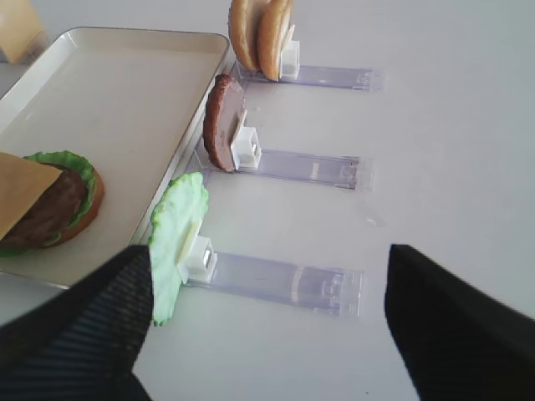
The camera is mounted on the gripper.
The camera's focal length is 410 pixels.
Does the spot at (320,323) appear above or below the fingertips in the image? below
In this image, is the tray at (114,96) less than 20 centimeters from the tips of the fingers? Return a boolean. false
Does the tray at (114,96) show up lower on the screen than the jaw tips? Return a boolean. false
